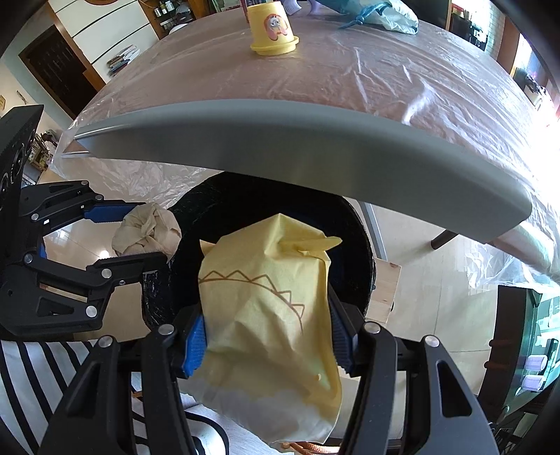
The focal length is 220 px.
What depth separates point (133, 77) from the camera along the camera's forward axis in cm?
17.6

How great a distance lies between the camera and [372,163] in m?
0.068

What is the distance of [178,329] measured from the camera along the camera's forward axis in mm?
78

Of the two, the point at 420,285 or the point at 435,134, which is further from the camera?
the point at 420,285

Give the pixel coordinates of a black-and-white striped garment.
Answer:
(31, 378)

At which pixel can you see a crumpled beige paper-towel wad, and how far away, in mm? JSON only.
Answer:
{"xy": [149, 232], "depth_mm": 123}

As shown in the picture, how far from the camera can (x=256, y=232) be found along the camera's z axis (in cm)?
10.1

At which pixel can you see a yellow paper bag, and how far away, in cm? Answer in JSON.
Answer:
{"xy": [270, 314], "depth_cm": 8.2}

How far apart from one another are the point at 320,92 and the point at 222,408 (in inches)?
6.63

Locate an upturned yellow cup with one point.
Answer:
[273,29]

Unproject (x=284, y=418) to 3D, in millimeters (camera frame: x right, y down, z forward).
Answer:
(6, 80, 70)

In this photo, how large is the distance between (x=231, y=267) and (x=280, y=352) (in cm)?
4.2

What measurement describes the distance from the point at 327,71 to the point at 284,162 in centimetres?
7.8

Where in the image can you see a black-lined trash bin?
[245,200]

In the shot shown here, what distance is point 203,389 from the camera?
0.268 ft

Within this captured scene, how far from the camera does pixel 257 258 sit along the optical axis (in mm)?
92

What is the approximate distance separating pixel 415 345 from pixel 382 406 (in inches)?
1.53

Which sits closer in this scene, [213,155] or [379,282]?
[213,155]

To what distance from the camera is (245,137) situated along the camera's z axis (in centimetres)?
8.0

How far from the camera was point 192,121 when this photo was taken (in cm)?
8.0

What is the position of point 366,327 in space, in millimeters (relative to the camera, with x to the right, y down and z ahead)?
(38, 36, 74)
